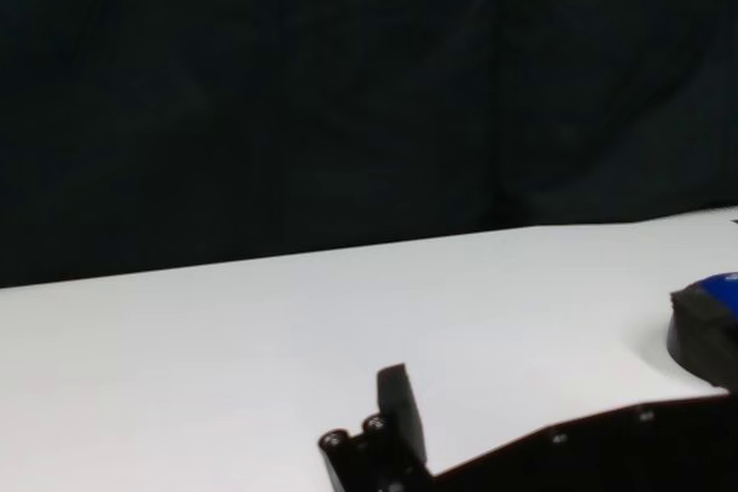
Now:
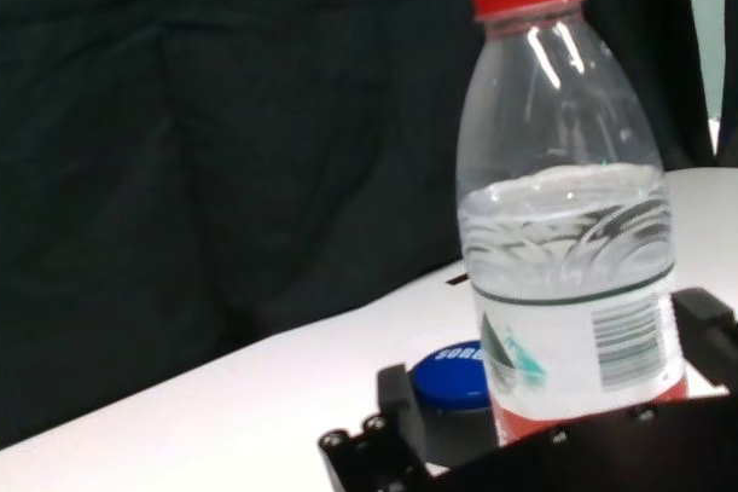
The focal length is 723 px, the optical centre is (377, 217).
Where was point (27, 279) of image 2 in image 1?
[340, 114]
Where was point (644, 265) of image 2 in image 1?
out of view
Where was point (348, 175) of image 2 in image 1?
[657, 83]
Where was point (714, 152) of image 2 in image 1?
out of view
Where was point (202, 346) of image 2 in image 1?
[467, 218]
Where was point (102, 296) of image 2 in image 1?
[395, 147]
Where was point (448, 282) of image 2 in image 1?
[737, 221]
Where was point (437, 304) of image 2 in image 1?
[721, 239]
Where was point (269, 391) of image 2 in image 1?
[528, 272]
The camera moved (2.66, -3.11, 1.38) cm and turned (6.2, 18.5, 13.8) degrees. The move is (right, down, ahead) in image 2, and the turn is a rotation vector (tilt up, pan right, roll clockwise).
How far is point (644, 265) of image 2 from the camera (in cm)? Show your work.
Same point in image 1: out of view, so can't triangulate
Depth ≈ 20.7 cm
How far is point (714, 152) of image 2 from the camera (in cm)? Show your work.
Same point in image 1: out of view, so can't triangulate
Depth ≈ 78.9 cm
